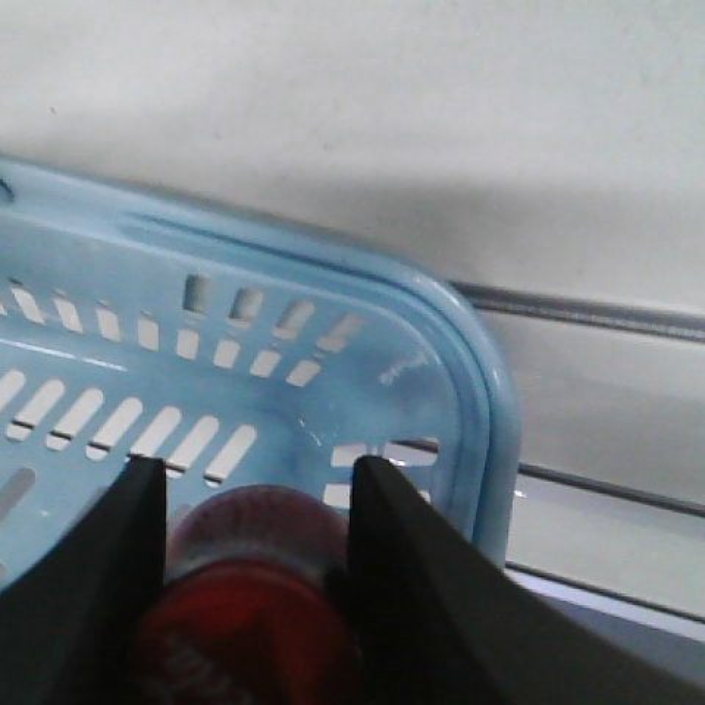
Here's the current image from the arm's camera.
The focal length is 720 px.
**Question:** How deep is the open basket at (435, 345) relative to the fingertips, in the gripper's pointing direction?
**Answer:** 5 centimetres

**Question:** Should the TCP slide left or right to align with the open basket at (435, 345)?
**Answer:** Right

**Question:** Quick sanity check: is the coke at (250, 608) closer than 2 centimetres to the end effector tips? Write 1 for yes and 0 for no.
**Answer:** 0

